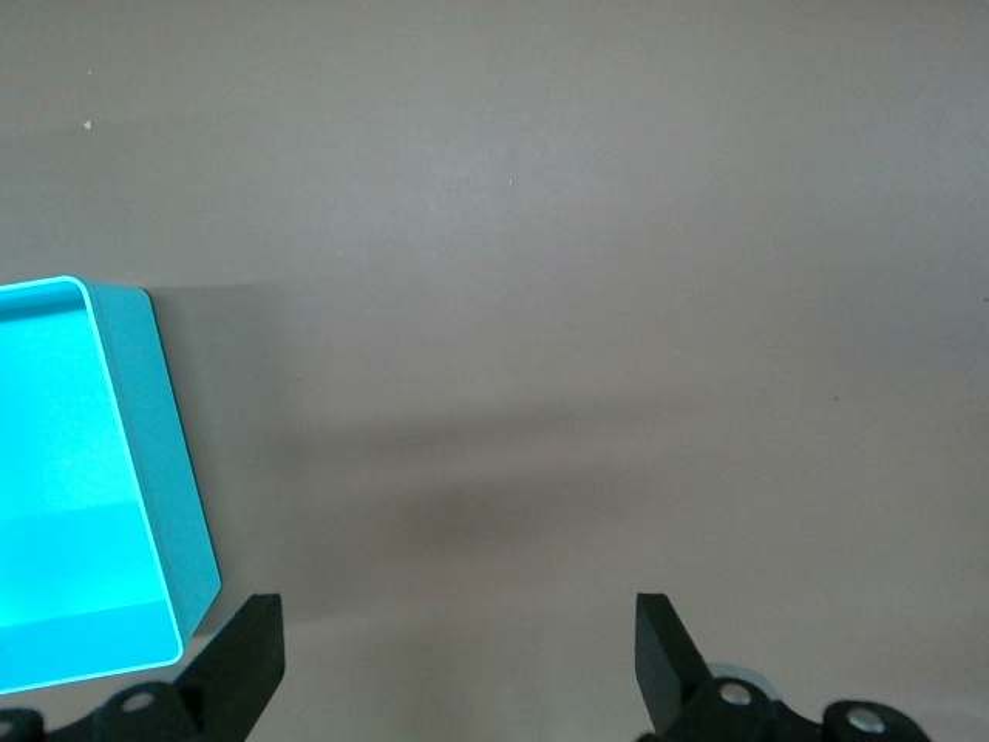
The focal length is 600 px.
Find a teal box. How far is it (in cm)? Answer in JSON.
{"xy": [108, 563], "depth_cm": 58.8}
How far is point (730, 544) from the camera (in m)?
0.612
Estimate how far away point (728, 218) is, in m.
0.552
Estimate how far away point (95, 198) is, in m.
0.527
